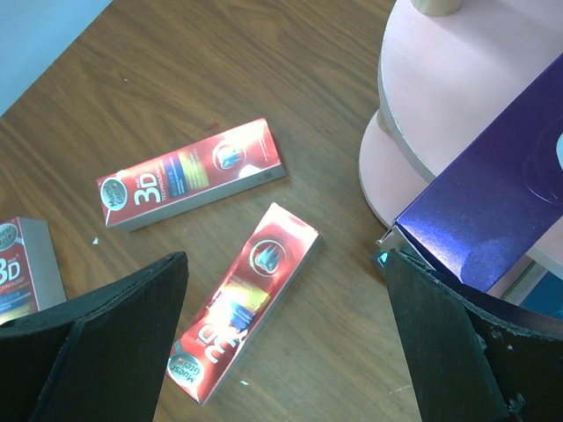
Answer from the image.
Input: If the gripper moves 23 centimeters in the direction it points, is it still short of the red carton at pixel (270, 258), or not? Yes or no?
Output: no
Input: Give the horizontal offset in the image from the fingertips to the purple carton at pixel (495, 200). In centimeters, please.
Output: right by 8 centimeters
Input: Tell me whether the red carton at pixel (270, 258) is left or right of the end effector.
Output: left
